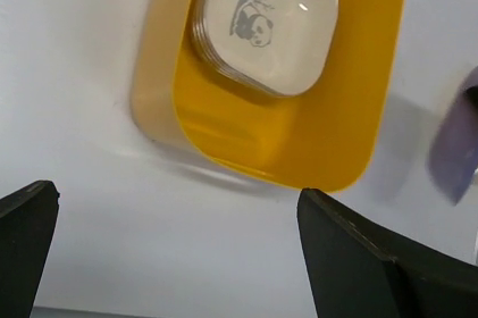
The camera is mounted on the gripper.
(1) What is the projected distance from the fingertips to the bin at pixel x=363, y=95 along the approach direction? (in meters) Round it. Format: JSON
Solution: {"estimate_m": 0.22}
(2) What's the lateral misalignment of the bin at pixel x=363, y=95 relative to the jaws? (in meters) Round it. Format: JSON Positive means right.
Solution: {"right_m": 0.16}
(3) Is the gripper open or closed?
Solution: The gripper is open, with its two dark fingers spread wide apart.
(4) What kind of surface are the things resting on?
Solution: They are on a plain, smooth white or light grey surface.
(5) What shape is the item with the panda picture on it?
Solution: A square with rounded corners
